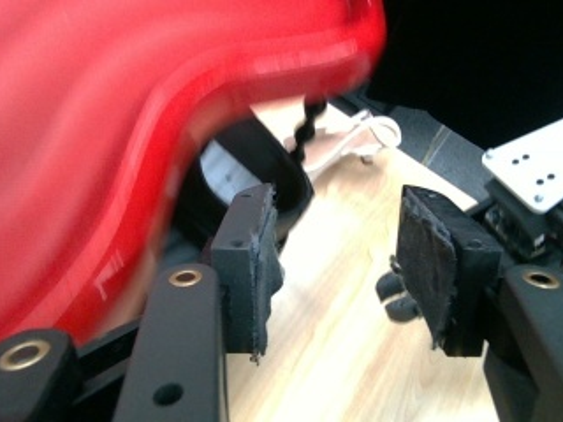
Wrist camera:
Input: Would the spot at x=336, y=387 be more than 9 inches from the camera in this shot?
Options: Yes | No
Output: Yes
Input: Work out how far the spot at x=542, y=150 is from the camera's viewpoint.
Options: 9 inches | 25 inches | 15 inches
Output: 9 inches
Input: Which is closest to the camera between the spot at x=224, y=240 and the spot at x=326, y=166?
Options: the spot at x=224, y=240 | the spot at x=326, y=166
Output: the spot at x=224, y=240
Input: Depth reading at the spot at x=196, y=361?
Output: 2 inches.
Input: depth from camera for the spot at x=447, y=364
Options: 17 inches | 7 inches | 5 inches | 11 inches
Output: 17 inches
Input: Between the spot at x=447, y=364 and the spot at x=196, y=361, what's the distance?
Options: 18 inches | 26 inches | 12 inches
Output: 18 inches
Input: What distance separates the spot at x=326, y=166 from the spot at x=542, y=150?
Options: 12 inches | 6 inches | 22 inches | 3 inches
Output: 12 inches
